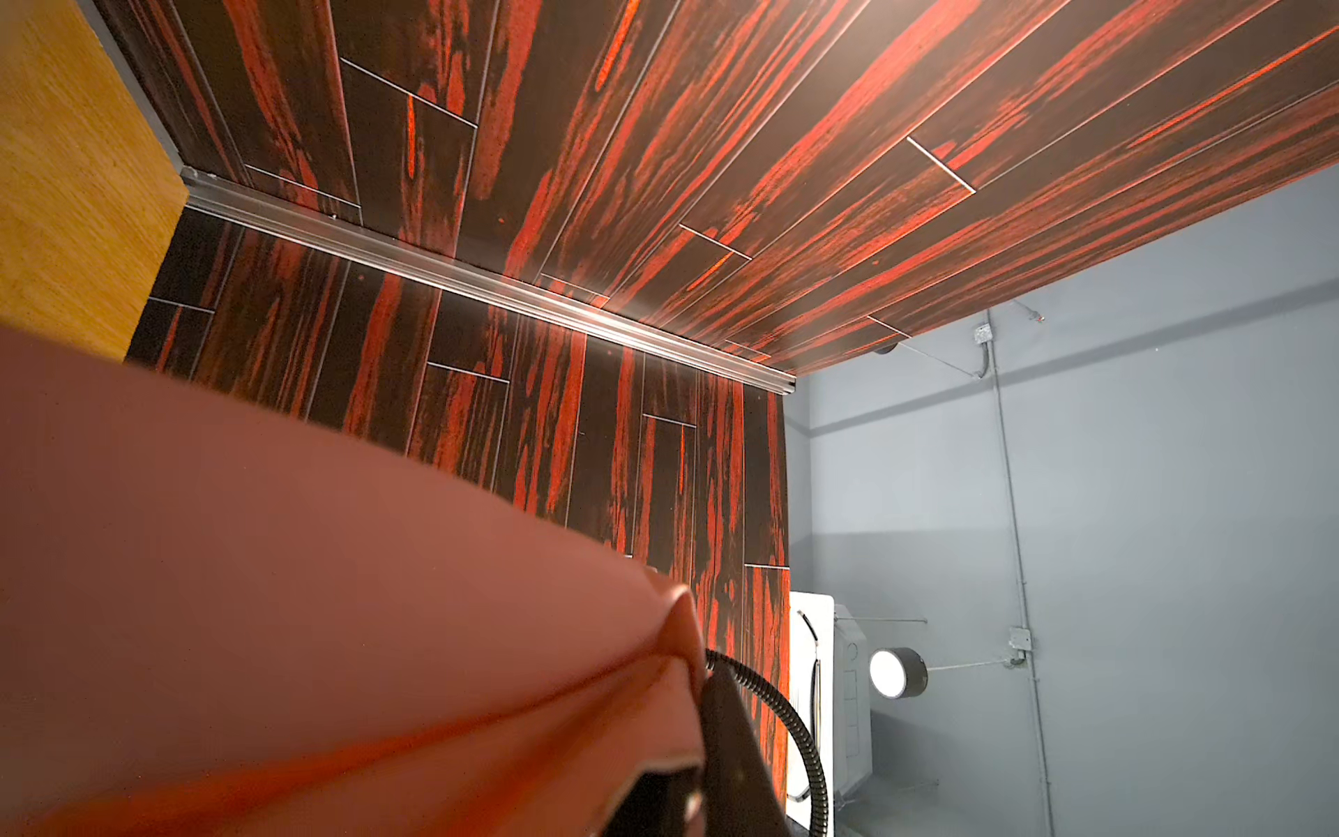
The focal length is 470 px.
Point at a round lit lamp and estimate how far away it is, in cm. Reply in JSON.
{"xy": [897, 674], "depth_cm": 182.3}
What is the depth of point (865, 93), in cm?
39.0
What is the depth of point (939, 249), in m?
0.563
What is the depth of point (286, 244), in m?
0.602
